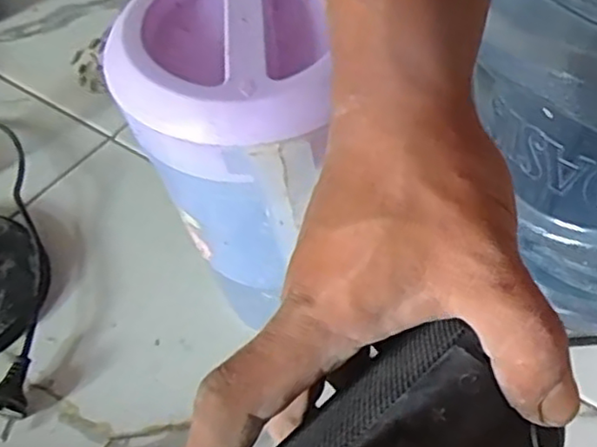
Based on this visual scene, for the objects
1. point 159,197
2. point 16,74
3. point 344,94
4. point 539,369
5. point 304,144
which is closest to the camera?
point 539,369

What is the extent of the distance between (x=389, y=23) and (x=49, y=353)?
1.519ft

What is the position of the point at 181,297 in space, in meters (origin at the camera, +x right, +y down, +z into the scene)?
(-0.096, 0.064, 0.588)

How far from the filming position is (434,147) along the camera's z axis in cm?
19.8

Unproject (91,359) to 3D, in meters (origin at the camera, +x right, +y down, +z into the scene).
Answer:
(-0.162, 0.111, 0.564)

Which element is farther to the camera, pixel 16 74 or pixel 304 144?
pixel 16 74

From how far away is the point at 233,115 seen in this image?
0.337 metres

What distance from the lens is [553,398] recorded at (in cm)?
18.8

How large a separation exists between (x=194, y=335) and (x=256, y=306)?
0.095 metres

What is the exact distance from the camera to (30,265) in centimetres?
61.4

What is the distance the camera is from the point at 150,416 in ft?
1.732

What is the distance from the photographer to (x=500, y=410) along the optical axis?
0.196m

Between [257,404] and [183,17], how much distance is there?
0.273 m

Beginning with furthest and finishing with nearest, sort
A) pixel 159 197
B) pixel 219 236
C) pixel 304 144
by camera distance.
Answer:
pixel 159 197 → pixel 219 236 → pixel 304 144

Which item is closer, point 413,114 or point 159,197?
point 413,114

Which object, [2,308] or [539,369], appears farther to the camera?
[2,308]

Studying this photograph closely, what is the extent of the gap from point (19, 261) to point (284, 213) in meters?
0.366

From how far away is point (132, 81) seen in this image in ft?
1.221

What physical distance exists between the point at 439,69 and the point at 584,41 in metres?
0.192

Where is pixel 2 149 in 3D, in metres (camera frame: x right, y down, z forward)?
(-0.286, -0.071, 0.723)

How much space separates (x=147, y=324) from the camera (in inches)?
22.70

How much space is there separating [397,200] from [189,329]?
0.402 m

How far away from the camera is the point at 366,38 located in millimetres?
211
